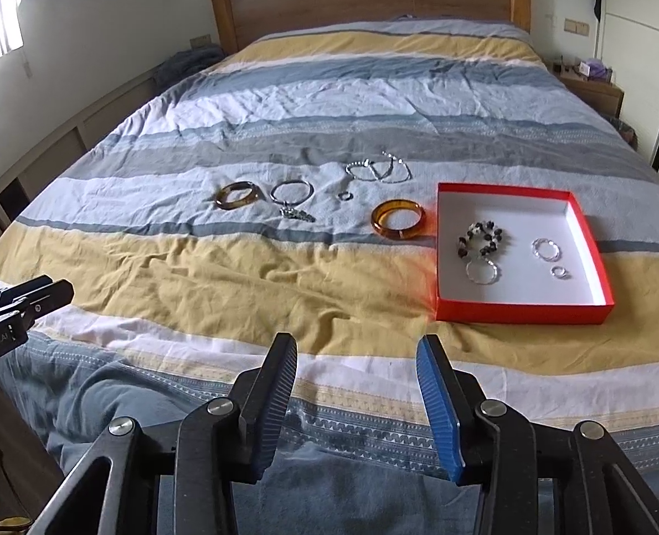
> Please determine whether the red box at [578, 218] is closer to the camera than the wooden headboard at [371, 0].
Yes.
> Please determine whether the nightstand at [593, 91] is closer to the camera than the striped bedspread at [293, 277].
No.
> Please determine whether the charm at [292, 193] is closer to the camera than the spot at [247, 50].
Yes.
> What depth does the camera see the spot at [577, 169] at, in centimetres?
48.7 centimetres.
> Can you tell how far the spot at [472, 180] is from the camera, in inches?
19.5 inches.
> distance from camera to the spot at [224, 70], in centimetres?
141.2 centimetres.
